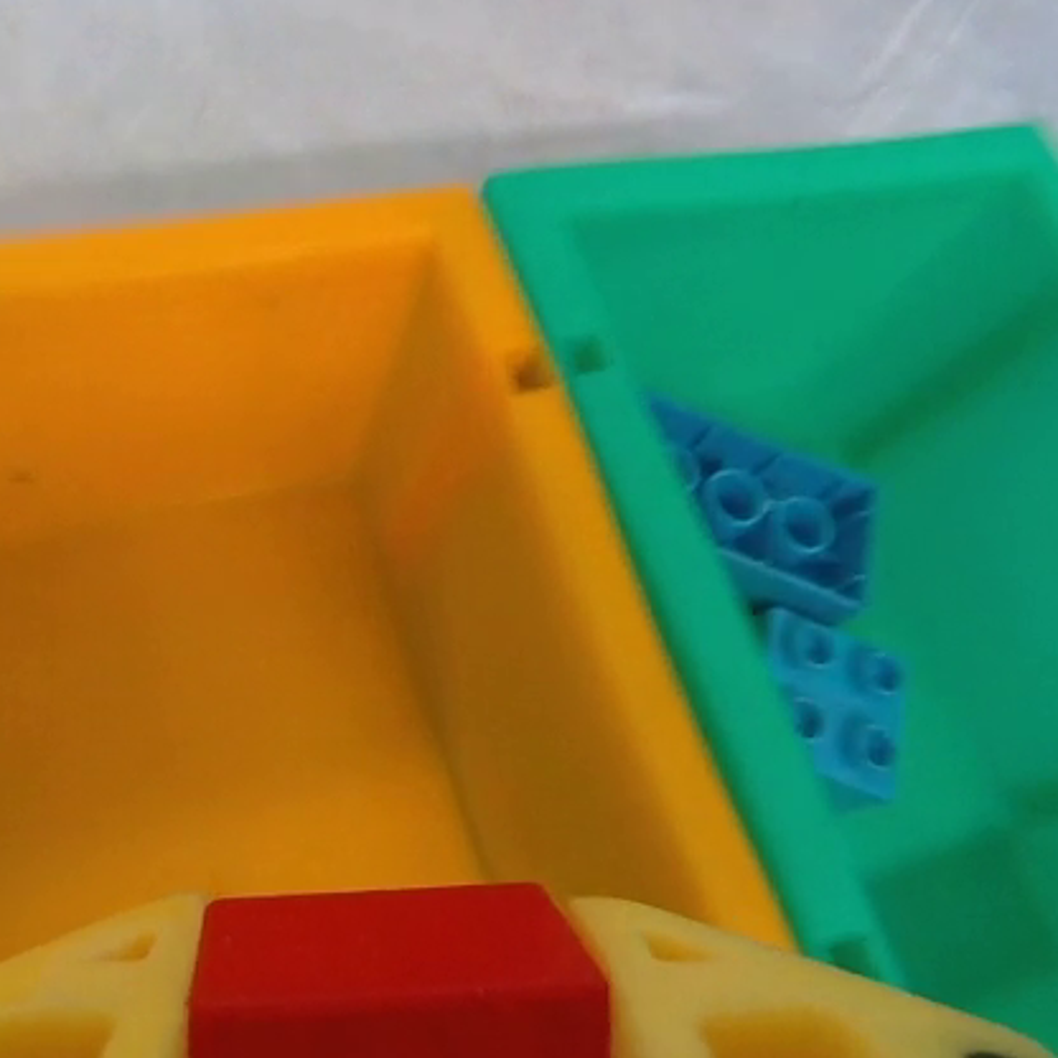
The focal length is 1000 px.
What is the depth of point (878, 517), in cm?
23.5
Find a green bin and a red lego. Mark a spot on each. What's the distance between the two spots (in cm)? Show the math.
Green bin: at (1018, 423), depth ≈ 20.0 cm
Red lego: at (398, 1013), depth ≈ 7.0 cm
Gap in the image plane ≈ 14.1 cm
Depth gap = 20.0 - 7.0 = 13.0 cm
Straight-line distance = √(gap in the image plane² + depth gap²) = √(14.1² + 13.0²) = 19.2 cm
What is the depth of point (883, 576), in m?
0.235
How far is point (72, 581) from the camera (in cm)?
19.5
